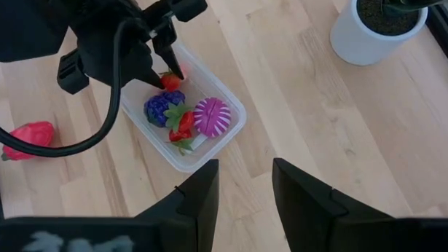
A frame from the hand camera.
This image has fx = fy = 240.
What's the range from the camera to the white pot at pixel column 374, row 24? approx. 302 millimeters
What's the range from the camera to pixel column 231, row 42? approx. 385 millimeters
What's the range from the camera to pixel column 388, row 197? approx. 327 millimeters
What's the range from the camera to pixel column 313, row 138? approx. 349 millimeters
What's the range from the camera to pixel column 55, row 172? approx. 361 millimeters
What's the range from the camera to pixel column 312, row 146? approx. 347 millimeters
